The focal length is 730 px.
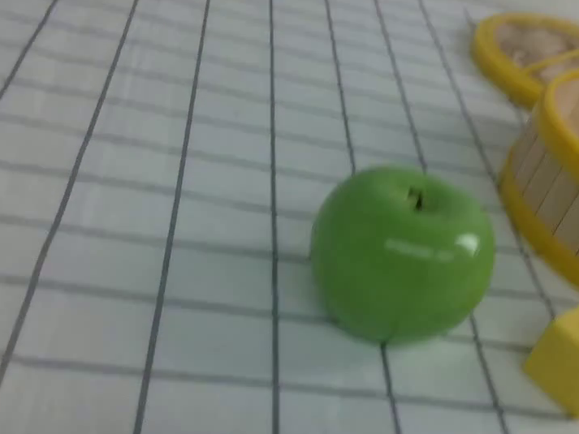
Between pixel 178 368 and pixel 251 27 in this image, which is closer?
pixel 178 368

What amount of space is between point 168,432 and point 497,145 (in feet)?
1.085

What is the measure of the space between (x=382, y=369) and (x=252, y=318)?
59 mm

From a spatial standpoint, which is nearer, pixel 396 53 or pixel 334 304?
pixel 334 304

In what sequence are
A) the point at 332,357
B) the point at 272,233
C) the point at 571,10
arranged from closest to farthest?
the point at 332,357 → the point at 272,233 → the point at 571,10

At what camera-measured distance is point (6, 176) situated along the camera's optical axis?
14.02 inches

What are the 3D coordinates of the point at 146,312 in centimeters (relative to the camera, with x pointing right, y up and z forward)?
(-5.7, -3.9, 30.3)

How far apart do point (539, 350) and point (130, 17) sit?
36.1 cm

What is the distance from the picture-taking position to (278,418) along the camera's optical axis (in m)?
0.273

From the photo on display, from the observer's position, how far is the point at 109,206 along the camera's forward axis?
35.4 centimetres

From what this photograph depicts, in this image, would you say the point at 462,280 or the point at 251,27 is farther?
the point at 251,27

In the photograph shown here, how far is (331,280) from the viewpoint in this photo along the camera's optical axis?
0.302 m

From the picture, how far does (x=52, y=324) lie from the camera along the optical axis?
28.9cm

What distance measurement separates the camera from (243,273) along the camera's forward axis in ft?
1.102

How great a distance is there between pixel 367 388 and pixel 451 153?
22.8 cm

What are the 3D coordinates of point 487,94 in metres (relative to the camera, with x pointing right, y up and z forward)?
(0.155, 0.096, 0.567)

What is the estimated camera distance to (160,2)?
0.557 m

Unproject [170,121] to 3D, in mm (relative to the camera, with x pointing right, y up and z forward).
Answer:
(-66, 54, 428)

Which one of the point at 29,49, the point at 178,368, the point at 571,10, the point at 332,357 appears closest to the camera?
the point at 178,368

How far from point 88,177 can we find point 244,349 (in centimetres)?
12.8

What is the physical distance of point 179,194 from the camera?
0.375 metres

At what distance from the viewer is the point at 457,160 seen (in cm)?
47.1

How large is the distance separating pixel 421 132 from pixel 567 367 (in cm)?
22.8
